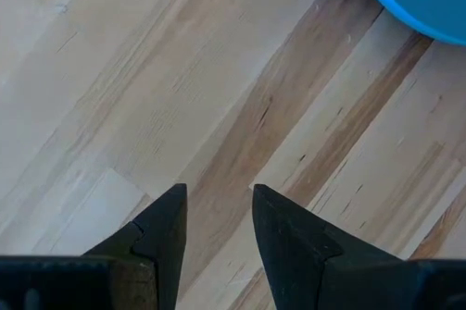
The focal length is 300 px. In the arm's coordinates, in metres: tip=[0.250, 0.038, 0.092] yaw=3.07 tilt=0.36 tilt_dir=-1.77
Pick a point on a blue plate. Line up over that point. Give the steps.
Blue plate: pixel (440, 4)
Spot straight below the gripper: (204, 173)
Offset right in the picture ≈ 0.164 m
Offset up in the picture ≈ 0.119 m
Picture right, in the arm's axes = (cos(yaw), sin(yaw)) = (cos(3.07), sin(3.07)) = (-0.997, 0.072)
Picture up, in the arm's axes = (-sin(yaw), cos(yaw)) = (-0.072, -0.997)
Move = offset right · picture right + offset up · picture up = 0.164 · (-0.997, 0.072) + 0.119 · (-0.072, -0.997) = (-0.172, -0.107) m
Goal = tip + move = (0.250, 0.038) + (-0.172, -0.107) = (0.078, -0.069) m
Length of the move = √((-0.172)² + (-0.107)²) = 0.203 m
Lined up before moving (within 0.02 m)? 0.203 ≥ 0.02, so no
